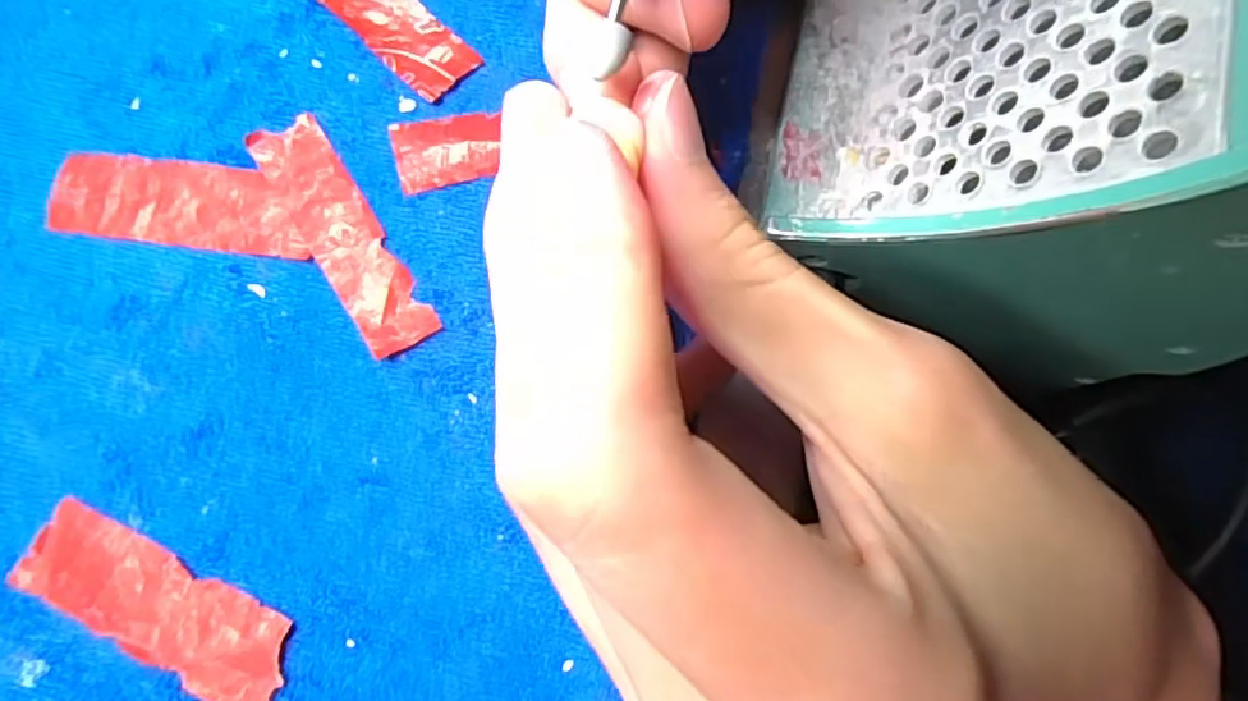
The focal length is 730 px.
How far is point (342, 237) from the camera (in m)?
0.16
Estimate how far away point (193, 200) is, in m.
0.16
